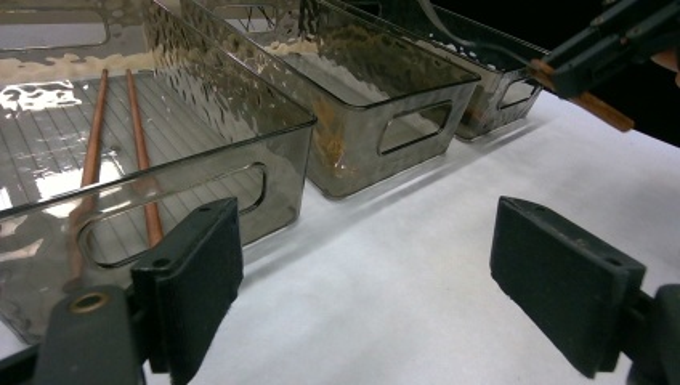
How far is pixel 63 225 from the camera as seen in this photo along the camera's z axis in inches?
4.88

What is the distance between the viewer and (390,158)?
268 mm

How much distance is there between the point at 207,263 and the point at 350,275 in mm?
141

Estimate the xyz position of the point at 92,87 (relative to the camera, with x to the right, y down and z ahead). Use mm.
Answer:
(-227, -97, 316)

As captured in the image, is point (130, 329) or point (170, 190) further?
point (170, 190)

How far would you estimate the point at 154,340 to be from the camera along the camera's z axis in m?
0.064

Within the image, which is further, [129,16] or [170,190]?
[129,16]

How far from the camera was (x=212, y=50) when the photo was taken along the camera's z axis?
0.823 feet

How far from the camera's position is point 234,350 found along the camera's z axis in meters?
0.163

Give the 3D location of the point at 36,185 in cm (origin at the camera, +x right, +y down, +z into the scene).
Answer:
(-19.0, -0.5, 21.6)

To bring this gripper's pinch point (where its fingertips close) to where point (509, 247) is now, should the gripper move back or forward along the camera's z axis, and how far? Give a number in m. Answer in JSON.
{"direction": "back", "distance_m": 0.022}

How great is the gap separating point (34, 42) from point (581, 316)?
409 mm

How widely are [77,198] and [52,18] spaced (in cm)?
27.1

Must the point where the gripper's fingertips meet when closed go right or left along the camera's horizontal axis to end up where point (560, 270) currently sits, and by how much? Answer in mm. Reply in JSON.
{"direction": "right", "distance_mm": 38}

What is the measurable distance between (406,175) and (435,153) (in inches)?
1.72

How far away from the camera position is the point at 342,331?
180mm

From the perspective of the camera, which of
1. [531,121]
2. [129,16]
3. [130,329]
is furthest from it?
[531,121]

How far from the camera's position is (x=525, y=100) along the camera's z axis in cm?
39.6

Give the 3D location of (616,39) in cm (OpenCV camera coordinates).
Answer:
(17.5, -9.8, 21.9)

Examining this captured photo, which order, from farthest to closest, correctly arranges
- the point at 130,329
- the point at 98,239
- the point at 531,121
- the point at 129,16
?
the point at 531,121 > the point at 129,16 > the point at 98,239 > the point at 130,329

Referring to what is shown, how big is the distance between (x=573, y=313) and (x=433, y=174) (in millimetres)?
240

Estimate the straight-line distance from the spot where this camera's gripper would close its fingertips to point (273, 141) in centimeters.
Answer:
7.9

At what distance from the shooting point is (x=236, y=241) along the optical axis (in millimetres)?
94

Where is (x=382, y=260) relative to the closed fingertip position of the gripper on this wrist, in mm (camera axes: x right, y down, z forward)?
(17, 35, 107)

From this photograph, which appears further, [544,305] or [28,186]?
[28,186]

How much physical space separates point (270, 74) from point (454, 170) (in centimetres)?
18.1

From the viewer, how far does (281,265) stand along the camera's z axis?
20.5 centimetres
